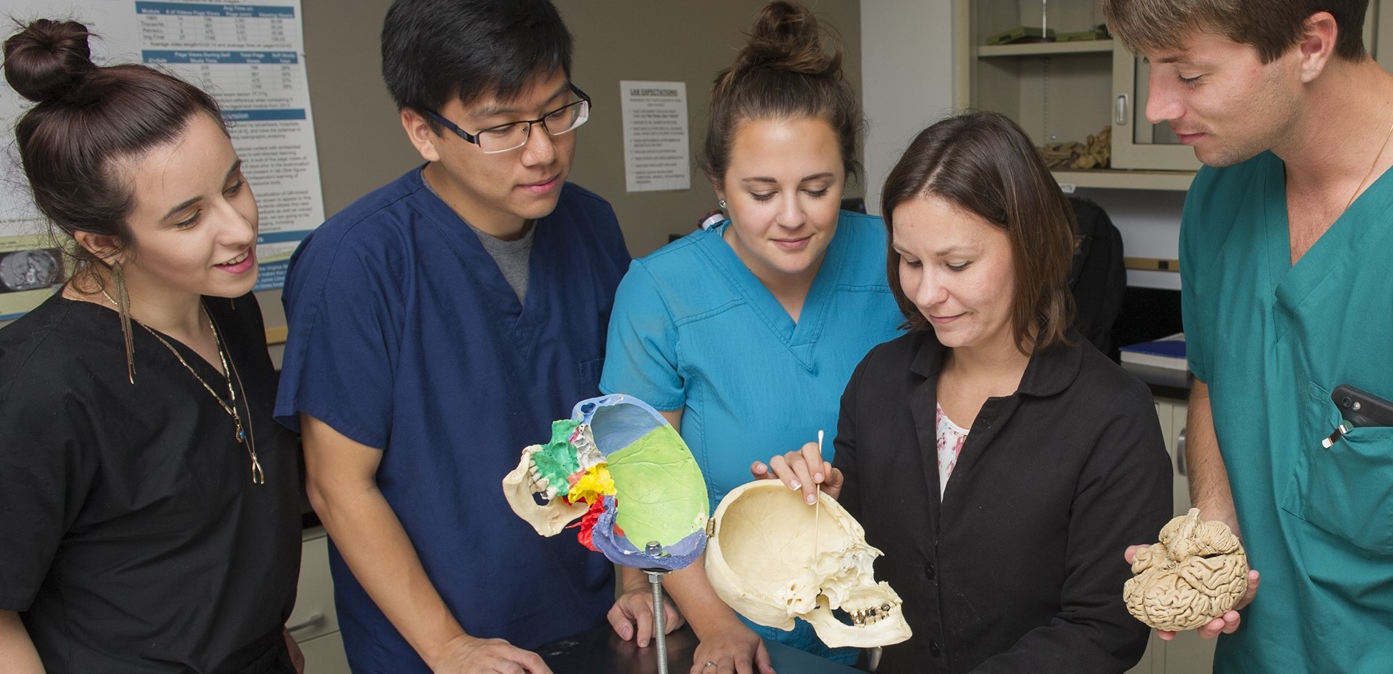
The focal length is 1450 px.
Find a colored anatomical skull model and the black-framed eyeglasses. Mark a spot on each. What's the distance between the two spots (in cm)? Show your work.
Colored anatomical skull model: at (616, 485), depth: about 135.2 cm
Black-framed eyeglasses: at (524, 127), depth: about 155.3 cm
Offset in the image plane: about 38.0 cm
Depth offset = 155.3 - 135.2 = 20.1 cm
Distance = sqrt(offset in the image plane^2 + depth offset^2) = sqrt(38.0^2 + 20.1^2) = 43.0 cm
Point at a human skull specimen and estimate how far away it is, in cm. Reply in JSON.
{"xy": [800, 567], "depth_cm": 140.1}
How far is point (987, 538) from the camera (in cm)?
145.1
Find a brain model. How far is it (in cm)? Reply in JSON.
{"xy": [1187, 575], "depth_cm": 126.3}
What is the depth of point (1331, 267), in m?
1.33
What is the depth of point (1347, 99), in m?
1.31
